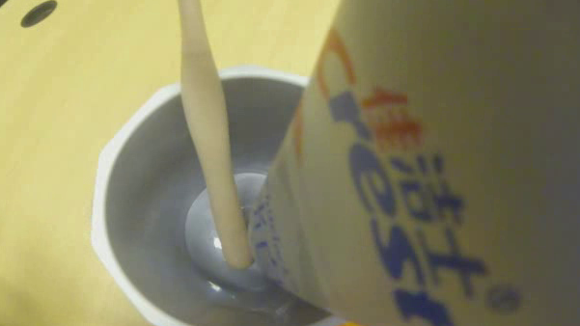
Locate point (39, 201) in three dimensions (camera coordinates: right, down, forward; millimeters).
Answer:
(-181, 34, 171)

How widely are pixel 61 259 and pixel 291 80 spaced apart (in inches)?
7.81

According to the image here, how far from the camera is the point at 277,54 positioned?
0.235 metres

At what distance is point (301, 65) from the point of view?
23.3 centimetres

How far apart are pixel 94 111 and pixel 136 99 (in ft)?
0.122

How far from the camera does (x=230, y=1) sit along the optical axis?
0.847 feet

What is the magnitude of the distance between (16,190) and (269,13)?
0.914 feet

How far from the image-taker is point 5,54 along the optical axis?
0.216 meters

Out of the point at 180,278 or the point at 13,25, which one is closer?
the point at 180,278

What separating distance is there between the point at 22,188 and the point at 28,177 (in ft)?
0.036

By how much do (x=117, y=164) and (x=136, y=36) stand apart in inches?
8.92

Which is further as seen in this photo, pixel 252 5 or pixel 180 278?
pixel 252 5

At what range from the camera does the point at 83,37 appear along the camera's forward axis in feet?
0.754

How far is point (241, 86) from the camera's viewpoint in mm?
90

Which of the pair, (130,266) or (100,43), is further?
(100,43)

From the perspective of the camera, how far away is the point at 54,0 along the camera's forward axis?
0.252 m

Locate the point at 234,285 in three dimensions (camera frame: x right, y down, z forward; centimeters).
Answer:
(-2.4, 6.5, 13.1)

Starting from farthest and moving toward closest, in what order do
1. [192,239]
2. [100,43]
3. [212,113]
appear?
[100,43] > [192,239] > [212,113]

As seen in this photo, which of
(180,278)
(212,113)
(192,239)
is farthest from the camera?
(192,239)

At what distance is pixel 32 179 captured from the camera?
17.5cm

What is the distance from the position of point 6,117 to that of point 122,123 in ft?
0.445

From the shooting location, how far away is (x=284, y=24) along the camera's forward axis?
25.0 cm

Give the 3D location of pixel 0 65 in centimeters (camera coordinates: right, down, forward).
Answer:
(-31.4, -12.2, 21.0)
